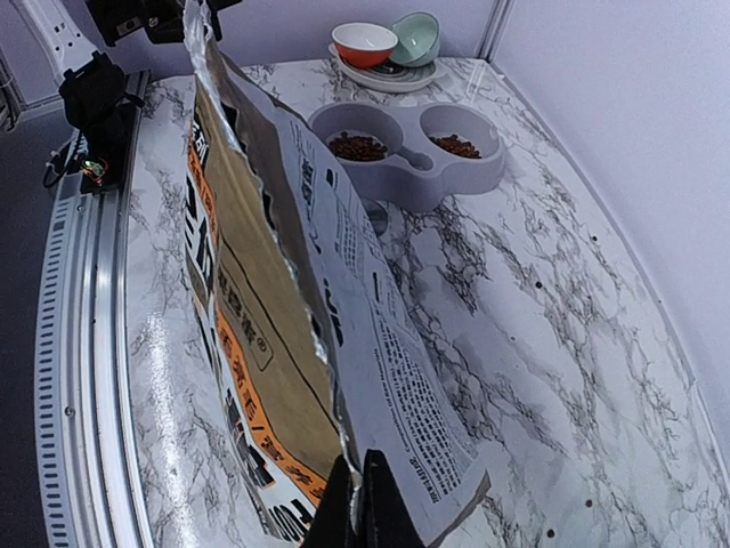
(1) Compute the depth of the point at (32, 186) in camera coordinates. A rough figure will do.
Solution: 46 centimeters
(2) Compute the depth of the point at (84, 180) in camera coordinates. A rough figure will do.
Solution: 46 centimeters
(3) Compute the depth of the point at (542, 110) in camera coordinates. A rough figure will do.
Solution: 69 centimeters
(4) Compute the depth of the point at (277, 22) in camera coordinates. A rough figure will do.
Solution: 63 centimeters
